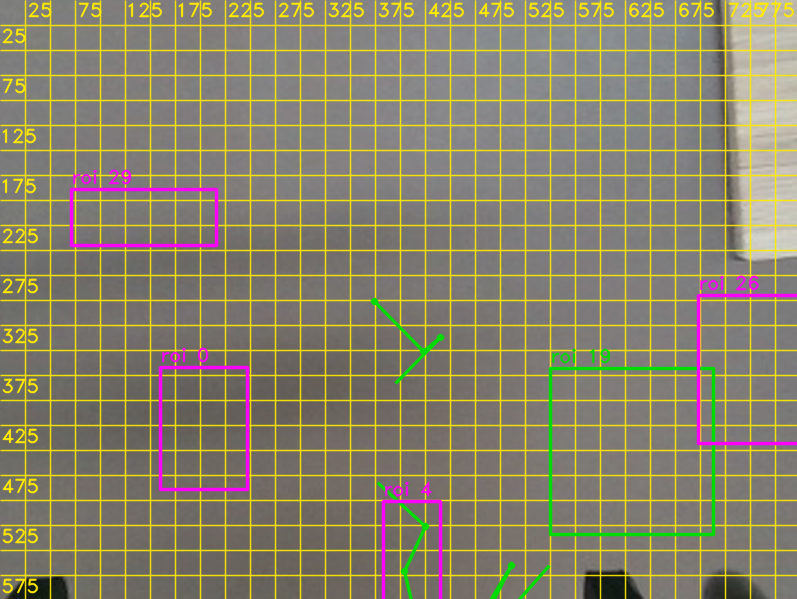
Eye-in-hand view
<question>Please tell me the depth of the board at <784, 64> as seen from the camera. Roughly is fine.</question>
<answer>49 cm</answer>
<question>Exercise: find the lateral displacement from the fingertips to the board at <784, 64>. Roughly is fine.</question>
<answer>right: 24 cm</answer>
